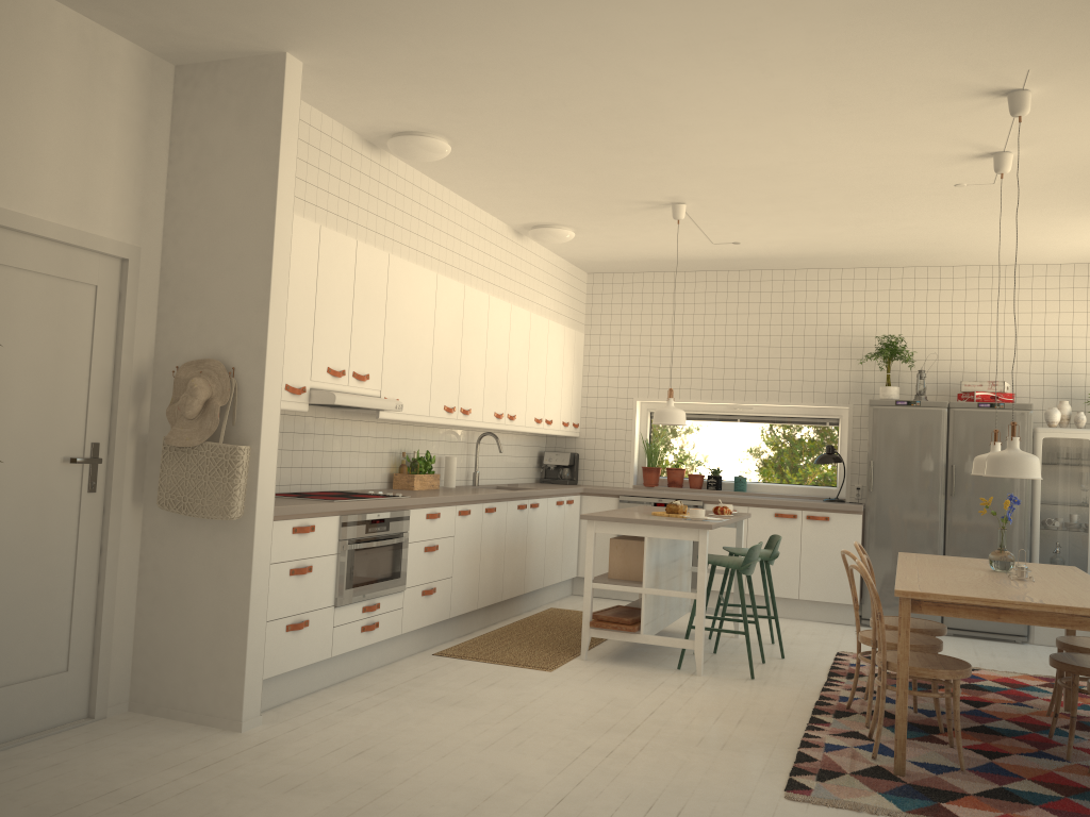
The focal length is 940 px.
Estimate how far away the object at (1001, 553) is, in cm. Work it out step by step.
Endpoints: (1008, 494), (1008, 571)
True size ≈ 37.8 cm
Size in pixels = 571 − 494 = 77 px
Distance from the camera = focal length × true size ÷ size in pixels = 940 × 37.8 ÷ 77 = 461.5 cm
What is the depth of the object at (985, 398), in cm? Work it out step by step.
Endpoints: (957, 396), (1013, 398)
True size ≈ 43.4 cm
Size in pixels = √((1013 − 957)² + (398 − 396)²) = 56 px
Distance from the camera = focal length × true size ÷ size in pixels = 940 × 43.4 ÷ 56 = 728.5 cm
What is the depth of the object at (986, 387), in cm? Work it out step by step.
Endpoints: (960, 386), (1011, 386)
True size ≈ 38.6 cm
Size in pixels = 1011 − 960 = 51 px
Distance from the camera = focal length × true size ÷ size in pixels = 940 × 38.6 ÷ 51 = 711.5 cm
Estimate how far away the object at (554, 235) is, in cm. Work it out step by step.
Endpoints: (527, 233), (575, 235)
True size ≈ 35.8 cm
Size in pixels = √((575 − 527)² + (235 − 233)²) = 48 px
Distance from the camera = focal length × true size ÷ size in pixels = 940 × 35.8 ÷ 48 = 701.1 cm
